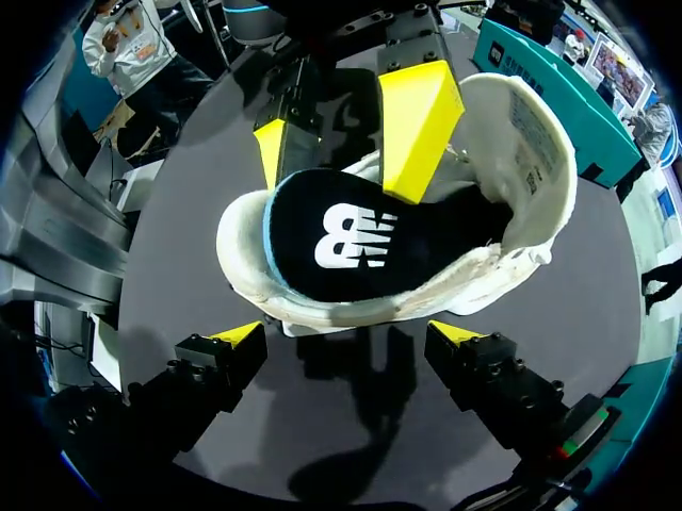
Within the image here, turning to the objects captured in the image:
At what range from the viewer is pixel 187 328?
0.182m

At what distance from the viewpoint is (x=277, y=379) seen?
6.53 inches

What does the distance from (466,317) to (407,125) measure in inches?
6.87

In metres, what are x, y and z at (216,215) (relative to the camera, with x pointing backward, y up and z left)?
(-0.226, 0.034, 0.146)

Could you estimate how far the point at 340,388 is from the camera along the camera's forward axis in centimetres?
16.2

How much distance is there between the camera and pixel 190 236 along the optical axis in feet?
0.716

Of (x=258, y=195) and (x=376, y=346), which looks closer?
(x=258, y=195)

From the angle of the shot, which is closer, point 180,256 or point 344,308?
point 344,308

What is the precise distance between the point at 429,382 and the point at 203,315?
0.732 ft

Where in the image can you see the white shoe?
[512,139]

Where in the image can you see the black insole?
[352,238]

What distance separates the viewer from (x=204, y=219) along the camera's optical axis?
22.5 centimetres

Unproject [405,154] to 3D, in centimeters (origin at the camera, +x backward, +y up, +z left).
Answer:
(-6.7, 2.9, -1.9)

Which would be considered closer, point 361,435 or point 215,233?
point 361,435

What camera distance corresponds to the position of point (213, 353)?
2.39 inches

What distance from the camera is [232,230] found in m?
0.083

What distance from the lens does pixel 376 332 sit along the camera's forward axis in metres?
0.178

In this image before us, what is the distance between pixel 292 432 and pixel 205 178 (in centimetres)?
30.8

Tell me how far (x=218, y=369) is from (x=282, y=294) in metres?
0.049
